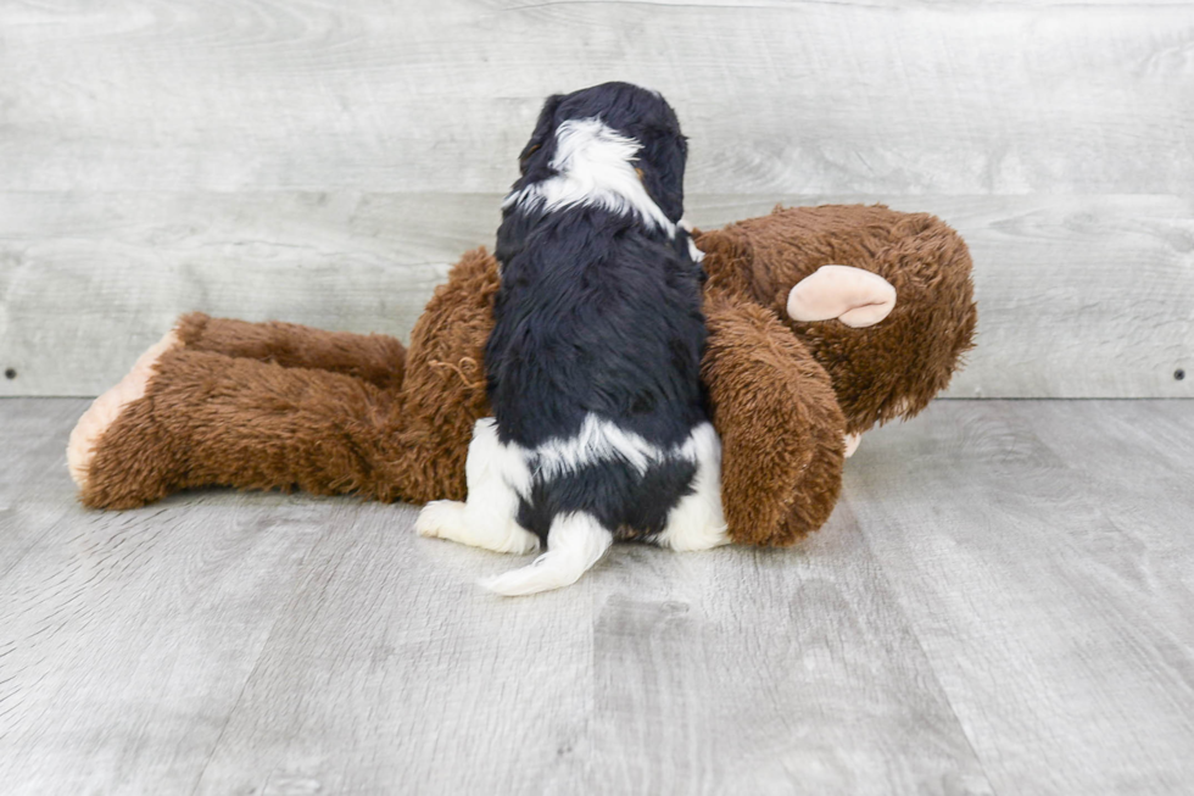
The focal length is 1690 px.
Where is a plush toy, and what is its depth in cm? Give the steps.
Location: (420, 407)
Opposite edges: (73, 444), (975, 322)
Span in the image = √((975 − 73)² + (444 − 322)²) = 910 px
True span ≈ 50.1 cm
Distance = focal length × true span ÷ span in the image = 1690 × 50.1 ÷ 910 = 93.0 cm
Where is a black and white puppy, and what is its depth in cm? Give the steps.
Location: (592, 354)
Opposite edges: (574, 580), (614, 83)
Span in the image = √((614 − 574)² + (580 − 83)²) = 499 px
True span ≈ 25.7 cm
Distance = focal length × true span ÷ span in the image = 1690 × 25.7 ÷ 499 = 87.0 cm
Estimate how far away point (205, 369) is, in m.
0.965
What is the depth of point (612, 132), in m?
0.888
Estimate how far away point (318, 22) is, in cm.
107.5
